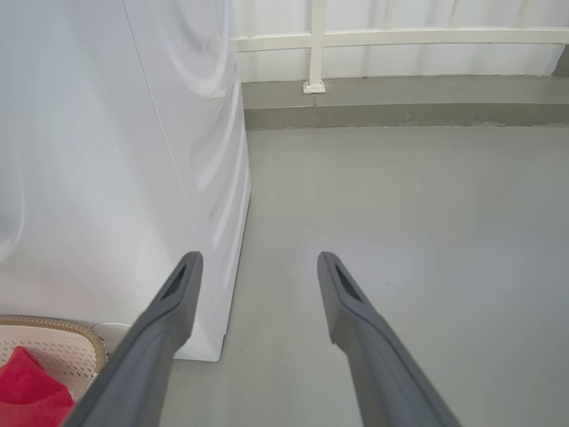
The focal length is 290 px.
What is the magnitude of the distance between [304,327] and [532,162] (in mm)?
708

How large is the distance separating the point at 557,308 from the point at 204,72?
608mm

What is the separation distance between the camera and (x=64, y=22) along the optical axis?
11.2 centimetres

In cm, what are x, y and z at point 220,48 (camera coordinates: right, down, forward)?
(-8.2, -21.4, 36.4)

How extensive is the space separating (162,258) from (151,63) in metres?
0.144

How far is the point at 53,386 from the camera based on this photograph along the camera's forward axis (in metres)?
0.311

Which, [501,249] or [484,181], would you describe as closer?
[501,249]

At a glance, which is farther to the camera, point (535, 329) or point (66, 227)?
point (535, 329)

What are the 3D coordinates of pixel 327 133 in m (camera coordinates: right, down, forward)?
(0.126, -0.238, 0.885)

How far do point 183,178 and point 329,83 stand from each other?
892 mm

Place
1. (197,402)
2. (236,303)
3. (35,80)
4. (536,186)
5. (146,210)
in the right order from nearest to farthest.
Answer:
(35,80), (146,210), (197,402), (236,303), (536,186)

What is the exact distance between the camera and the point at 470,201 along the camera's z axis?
2.155ft

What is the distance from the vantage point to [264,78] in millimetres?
951

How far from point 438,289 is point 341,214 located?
8.86 inches

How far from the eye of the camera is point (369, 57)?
3.205 ft

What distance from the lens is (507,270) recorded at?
20.79 inches

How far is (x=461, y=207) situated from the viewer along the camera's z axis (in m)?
0.647

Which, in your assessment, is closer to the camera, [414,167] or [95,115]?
[95,115]

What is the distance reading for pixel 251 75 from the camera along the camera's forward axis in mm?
944

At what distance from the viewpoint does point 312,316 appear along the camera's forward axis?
1.539ft

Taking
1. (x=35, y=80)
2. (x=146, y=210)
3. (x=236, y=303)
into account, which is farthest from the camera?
(x=236, y=303)

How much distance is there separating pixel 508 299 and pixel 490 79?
31.69 inches

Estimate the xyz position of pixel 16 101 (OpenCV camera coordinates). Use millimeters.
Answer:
(-142, -60, 134)
